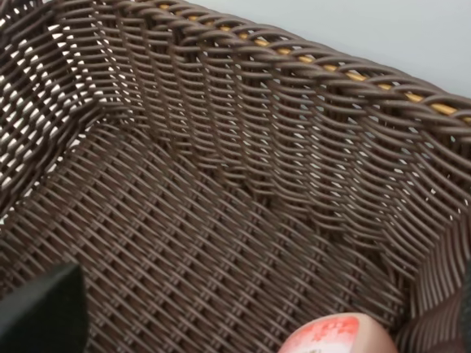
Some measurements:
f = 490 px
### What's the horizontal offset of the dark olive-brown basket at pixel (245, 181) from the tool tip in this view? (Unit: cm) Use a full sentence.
Compared with the fingertips, the dark olive-brown basket at pixel (245, 181) sits off to the side by 1.2 centimeters left.

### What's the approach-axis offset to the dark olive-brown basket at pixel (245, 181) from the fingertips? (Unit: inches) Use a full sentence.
The forward offset of the dark olive-brown basket at pixel (245, 181) from the gripper's fingertips along the approach axis is 5.9 inches.

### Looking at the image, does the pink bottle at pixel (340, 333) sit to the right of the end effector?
yes

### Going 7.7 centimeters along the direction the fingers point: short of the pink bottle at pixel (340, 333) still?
no

